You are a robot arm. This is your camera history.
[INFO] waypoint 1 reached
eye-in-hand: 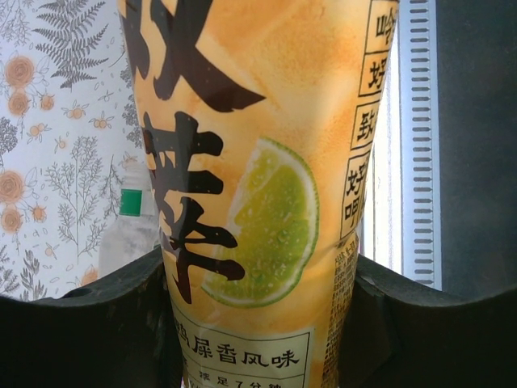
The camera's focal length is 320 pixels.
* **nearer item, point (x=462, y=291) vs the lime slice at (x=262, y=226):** The lime slice at (x=262, y=226)
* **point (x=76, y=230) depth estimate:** 38.2 centimetres
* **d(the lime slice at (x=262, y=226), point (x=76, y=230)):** 39.0 centimetres
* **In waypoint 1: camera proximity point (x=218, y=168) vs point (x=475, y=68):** Point (x=218, y=168)
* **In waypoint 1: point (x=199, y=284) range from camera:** 7.1 centimetres
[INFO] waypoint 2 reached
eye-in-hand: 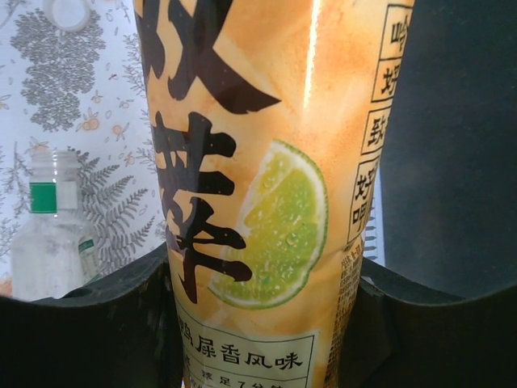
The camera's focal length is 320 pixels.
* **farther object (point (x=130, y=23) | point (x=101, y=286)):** Point (x=130, y=23)
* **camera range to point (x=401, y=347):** 6.2 centimetres
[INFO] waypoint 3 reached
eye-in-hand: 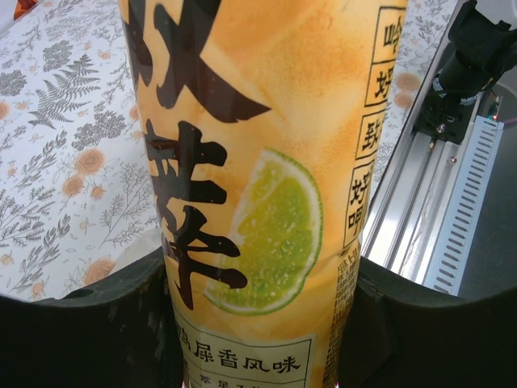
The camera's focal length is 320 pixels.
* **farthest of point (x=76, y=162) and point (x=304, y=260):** Point (x=76, y=162)
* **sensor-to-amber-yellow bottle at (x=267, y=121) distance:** 5.4 centimetres
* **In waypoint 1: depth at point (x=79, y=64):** 39.1 centimetres
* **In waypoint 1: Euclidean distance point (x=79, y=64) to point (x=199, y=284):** 42.3 centimetres
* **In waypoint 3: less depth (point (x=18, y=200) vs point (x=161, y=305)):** Point (x=161, y=305)
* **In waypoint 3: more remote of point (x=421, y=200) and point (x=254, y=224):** Point (x=421, y=200)
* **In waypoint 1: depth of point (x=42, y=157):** 39.1 centimetres
